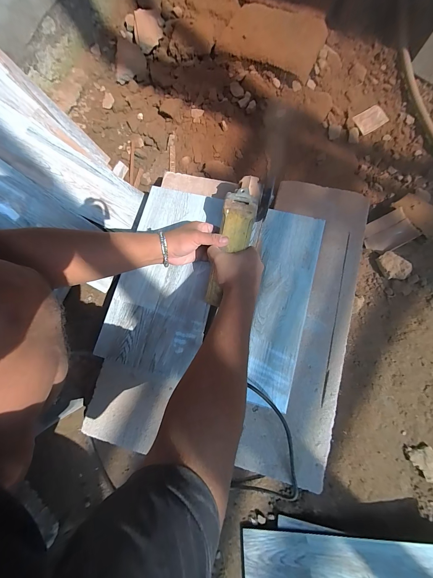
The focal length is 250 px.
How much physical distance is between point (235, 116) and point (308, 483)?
0.868 meters

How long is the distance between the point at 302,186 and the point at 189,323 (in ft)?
1.299

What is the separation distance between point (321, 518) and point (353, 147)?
2.842 ft

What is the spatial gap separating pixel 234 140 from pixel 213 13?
1.398ft

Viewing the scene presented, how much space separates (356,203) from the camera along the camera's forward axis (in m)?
0.532

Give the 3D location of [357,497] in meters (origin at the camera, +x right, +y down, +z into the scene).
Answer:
(0.290, 0.426, 0.502)

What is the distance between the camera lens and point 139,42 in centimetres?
72.8

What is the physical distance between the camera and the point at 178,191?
569 millimetres

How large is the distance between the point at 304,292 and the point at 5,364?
46.2cm

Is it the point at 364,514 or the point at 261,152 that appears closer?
the point at 364,514

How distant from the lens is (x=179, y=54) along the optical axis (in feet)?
2.320

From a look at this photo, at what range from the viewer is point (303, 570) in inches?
17.71

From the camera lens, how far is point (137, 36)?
29.47 inches

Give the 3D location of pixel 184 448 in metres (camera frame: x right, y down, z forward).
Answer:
(-0.032, 0.156, 0.241)

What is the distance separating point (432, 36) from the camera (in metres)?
0.626

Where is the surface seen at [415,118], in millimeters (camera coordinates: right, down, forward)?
(535, -457, 658)

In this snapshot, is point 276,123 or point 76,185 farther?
point 276,123

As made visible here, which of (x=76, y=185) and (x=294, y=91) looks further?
(x=294, y=91)

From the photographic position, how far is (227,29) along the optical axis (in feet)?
2.276

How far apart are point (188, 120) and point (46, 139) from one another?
0.373 meters

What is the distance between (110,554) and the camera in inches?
6.23
